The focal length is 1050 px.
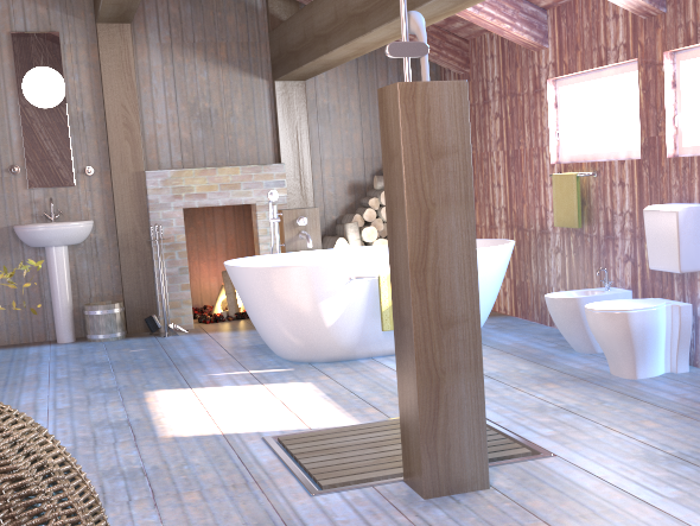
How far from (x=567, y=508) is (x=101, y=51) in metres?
6.24

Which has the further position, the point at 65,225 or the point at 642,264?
the point at 65,225

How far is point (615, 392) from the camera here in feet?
17.1

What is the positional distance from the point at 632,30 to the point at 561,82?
1.13 metres

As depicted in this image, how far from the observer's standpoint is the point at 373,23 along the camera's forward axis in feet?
20.0

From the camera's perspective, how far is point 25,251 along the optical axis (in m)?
8.60

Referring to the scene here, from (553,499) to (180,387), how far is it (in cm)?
313

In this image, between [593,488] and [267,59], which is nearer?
[593,488]

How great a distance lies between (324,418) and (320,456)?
0.74m

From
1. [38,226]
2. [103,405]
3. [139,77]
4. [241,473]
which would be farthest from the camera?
[139,77]

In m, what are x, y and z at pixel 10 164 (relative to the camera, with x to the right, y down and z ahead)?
(-2.63, -0.76, 8.53)

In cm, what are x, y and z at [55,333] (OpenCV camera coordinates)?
(-235, 57, 869)

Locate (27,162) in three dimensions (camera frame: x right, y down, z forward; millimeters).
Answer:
(-2497, -779, 8538)

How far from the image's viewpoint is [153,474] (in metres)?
4.40

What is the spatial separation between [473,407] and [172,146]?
5605mm

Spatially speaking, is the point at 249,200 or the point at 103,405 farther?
the point at 249,200

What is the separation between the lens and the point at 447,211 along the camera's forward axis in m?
3.70

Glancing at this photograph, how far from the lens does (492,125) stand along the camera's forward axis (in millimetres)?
8306

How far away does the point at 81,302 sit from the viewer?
8733 millimetres

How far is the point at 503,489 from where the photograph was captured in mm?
3784

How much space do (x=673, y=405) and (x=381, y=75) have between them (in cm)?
513

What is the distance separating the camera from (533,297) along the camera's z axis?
25.6 feet

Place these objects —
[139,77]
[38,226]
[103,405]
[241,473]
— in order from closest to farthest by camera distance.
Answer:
[241,473], [103,405], [38,226], [139,77]
